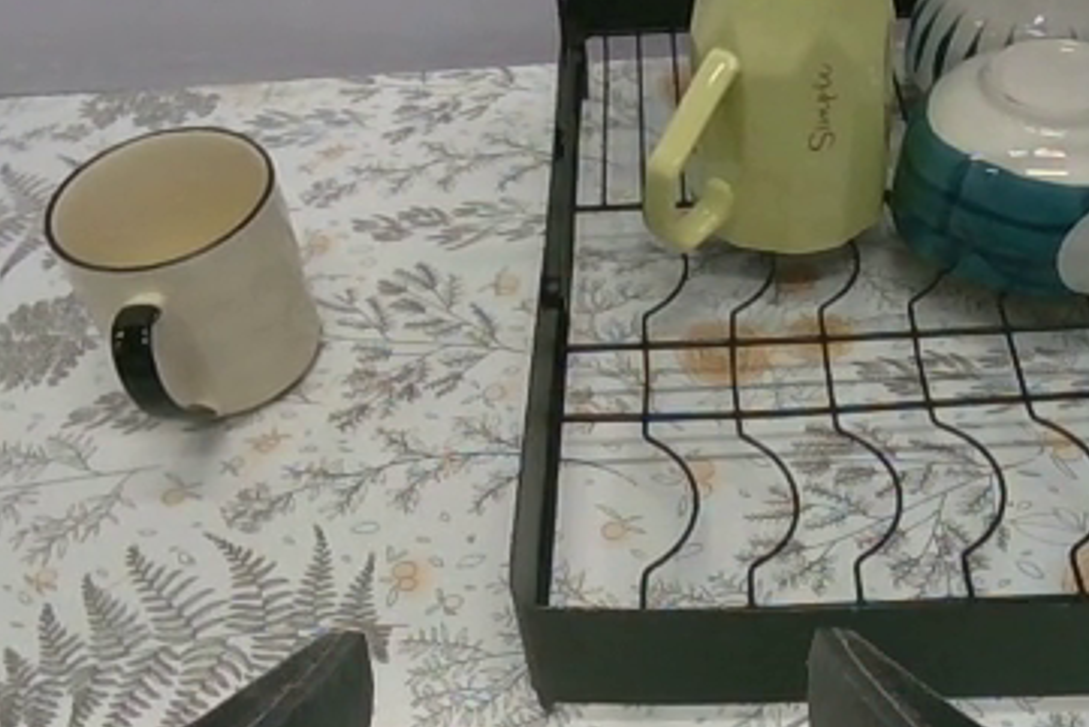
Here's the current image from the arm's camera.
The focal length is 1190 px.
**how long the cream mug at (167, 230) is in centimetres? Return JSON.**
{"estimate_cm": 11.7}

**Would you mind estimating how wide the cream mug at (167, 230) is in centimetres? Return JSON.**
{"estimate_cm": 8.1}

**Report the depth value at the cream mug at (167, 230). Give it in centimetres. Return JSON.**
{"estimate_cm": 48.3}

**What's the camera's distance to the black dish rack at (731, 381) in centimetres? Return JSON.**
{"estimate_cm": 47.5}

